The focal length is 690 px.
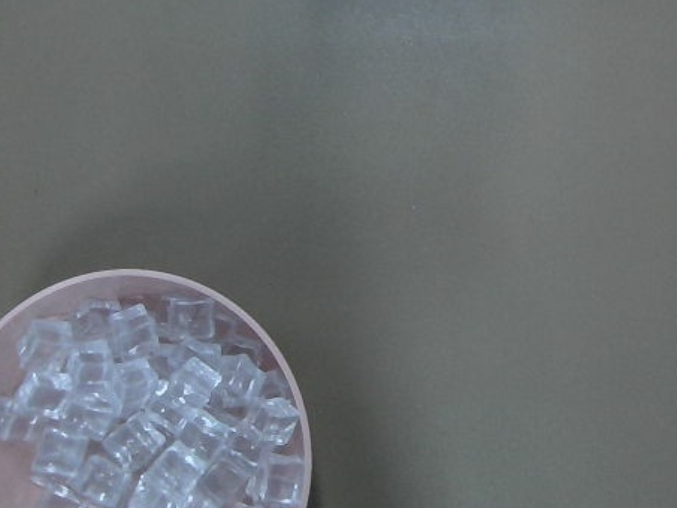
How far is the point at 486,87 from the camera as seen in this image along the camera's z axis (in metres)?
0.458

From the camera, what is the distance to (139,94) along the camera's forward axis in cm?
48.6

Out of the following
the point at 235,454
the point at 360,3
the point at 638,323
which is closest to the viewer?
the point at 235,454

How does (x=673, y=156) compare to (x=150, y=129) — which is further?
(x=150, y=129)

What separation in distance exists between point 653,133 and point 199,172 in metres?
0.308

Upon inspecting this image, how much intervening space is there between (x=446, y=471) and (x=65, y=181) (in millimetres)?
322

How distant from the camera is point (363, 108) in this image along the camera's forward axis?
0.467 metres

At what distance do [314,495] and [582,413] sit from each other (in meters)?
0.180

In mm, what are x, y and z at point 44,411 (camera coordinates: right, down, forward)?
(-165, 88, 410)

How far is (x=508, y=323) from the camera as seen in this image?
0.449 m

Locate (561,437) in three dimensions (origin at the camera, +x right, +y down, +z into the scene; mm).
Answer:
(143, 117, 442)

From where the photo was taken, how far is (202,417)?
40.0 cm

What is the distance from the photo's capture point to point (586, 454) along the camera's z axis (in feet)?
1.442

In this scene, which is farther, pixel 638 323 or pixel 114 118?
pixel 114 118

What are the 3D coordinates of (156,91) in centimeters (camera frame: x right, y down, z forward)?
(-12.6, -11.3, 48.5)

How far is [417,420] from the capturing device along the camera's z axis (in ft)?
1.485

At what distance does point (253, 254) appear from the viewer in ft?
1.547

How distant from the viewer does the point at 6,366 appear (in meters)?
0.406

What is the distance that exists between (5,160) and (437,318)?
1.041 feet

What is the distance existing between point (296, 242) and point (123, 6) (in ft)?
0.685

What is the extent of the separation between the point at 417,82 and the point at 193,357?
23.0cm

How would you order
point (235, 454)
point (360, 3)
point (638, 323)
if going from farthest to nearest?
point (360, 3), point (638, 323), point (235, 454)

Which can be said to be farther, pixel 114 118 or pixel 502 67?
pixel 114 118
